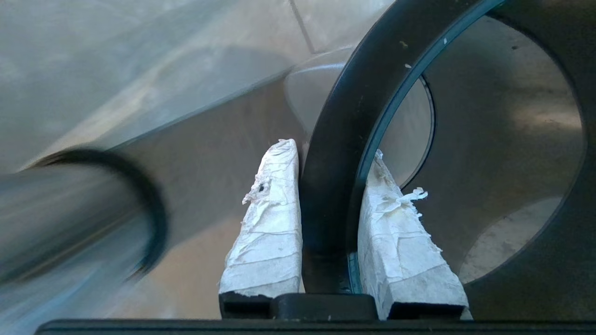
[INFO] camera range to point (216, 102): 48.1cm
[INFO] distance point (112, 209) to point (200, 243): 13.9cm
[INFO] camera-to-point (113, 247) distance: 43.8cm
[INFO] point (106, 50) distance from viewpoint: 45.5cm
